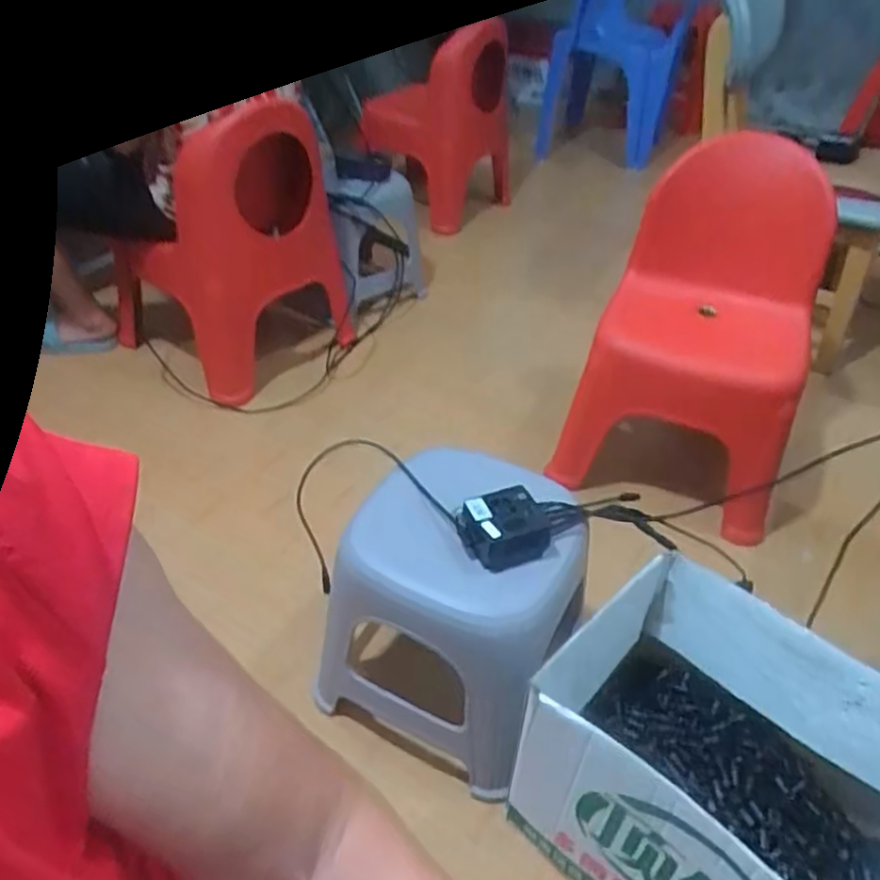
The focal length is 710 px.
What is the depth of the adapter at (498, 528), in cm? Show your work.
Opposite edges: (464, 541), (548, 513)
True size ≈ 10.1 cm
Size in pixels = sqrt((548 - 464)^2 + (541 - 513)^2) = 89 px
Depth = focal length * true size / size in pixels = 710 * 10.1 / 89 = 80.6 cm
